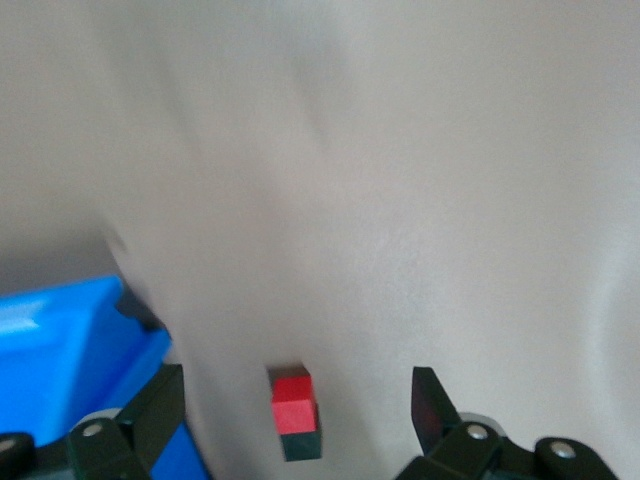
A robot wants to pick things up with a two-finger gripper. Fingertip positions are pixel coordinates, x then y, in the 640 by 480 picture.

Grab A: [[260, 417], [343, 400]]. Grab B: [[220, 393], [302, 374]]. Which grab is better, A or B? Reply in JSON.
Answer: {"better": "A", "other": "finger_hits_object"}

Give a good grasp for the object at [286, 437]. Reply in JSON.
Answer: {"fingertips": [[267, 405], [330, 403]]}

